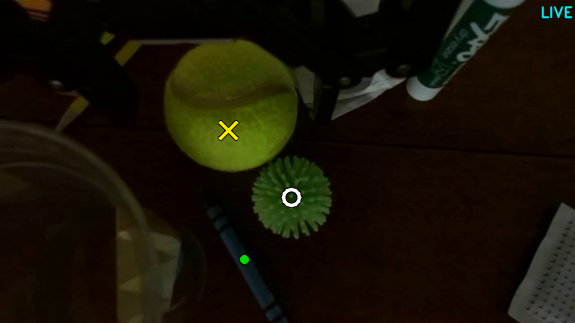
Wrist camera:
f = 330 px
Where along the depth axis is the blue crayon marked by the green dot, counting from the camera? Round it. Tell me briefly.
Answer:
About 7 in from the camera.
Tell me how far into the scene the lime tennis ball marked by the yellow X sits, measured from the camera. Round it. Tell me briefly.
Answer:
Depth: 5 in.
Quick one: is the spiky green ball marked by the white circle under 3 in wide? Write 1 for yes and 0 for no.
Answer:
1
